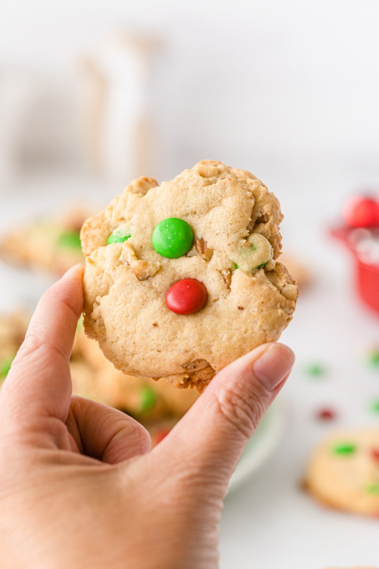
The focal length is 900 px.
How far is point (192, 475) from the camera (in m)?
0.255
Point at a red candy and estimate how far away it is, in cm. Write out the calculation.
Location: (186, 296)
Opposite edges: (166, 303), (206, 290)
Span in pixels = √((206 - 166)² + (303 - 290)²) = 42 px
Actual span ≈ 1.3 cm
Depth = focal length · actual span / span in pixels = 900 · 1.3 / 42 = 27.9 cm
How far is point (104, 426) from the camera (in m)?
0.297
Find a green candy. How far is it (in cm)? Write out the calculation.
Location: (172, 238)
Opposite edges: (157, 252), (187, 224)
Span in pixels = √((187 - 157)² + (252 - 224)²) = 41 px
Actual span ≈ 1.3 cm
Depth = focal length · actual span / span in pixels = 900 · 1.3 / 41 = 28.5 cm
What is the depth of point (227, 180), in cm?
29.3
